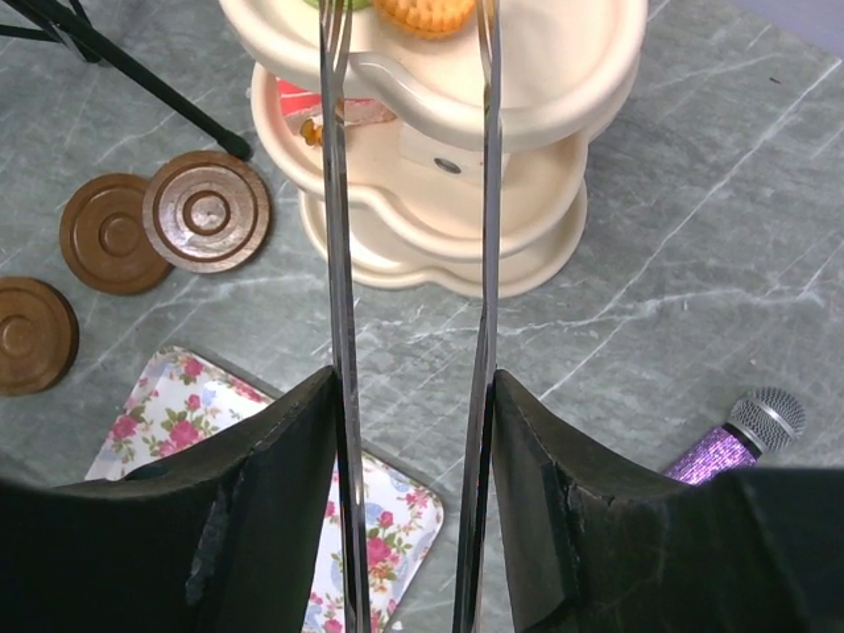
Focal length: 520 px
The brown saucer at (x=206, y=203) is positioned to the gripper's left.
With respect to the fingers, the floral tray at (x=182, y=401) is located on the left.
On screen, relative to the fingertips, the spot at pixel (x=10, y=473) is lower.
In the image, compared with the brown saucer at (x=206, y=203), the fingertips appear lower.
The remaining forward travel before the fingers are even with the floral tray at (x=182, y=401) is 157 mm.
